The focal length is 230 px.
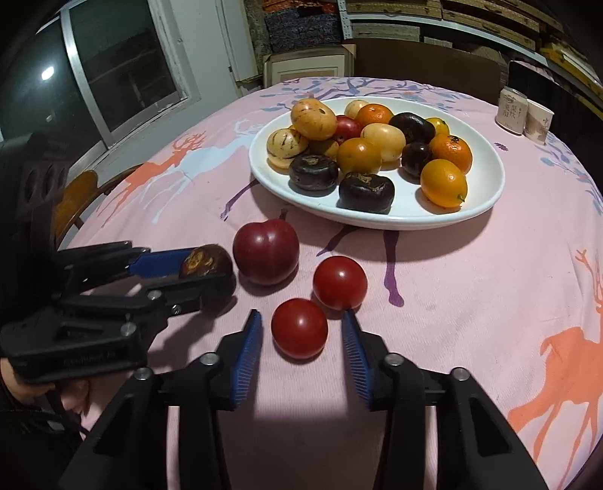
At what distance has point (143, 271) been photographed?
135mm

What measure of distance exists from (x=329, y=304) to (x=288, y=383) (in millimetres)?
48

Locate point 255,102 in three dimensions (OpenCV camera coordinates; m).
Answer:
(-0.108, -0.348, 0.431)

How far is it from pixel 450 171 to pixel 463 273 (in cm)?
7.4

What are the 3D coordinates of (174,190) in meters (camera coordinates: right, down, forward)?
(-0.161, -0.083, 0.249)

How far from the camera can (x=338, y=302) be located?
117mm

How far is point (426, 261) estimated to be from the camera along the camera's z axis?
0.141 meters

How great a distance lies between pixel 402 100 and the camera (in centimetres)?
24.8

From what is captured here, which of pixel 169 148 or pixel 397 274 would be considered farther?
pixel 169 148

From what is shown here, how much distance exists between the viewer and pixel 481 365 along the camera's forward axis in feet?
0.301

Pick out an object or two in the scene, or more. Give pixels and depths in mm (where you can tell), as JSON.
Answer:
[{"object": "plum", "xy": [265, 253], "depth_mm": 127}, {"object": "can", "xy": [511, 109]}, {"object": "paper cup", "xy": [538, 121]}, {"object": "white oval plate", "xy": [486, 189], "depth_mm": 141}]

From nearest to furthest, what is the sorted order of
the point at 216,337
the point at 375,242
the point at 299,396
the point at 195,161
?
the point at 299,396 < the point at 216,337 < the point at 375,242 < the point at 195,161

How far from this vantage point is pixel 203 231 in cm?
19.4

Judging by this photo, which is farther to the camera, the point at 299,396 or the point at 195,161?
the point at 195,161

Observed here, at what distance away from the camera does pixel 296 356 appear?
0.107 meters

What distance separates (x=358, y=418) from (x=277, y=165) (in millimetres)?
203

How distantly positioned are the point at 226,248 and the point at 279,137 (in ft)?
0.355

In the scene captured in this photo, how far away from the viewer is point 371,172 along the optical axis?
0.171 metres
